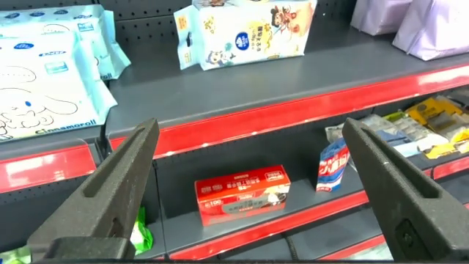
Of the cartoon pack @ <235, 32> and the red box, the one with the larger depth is the red box.
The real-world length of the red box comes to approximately 23.6 centimetres.
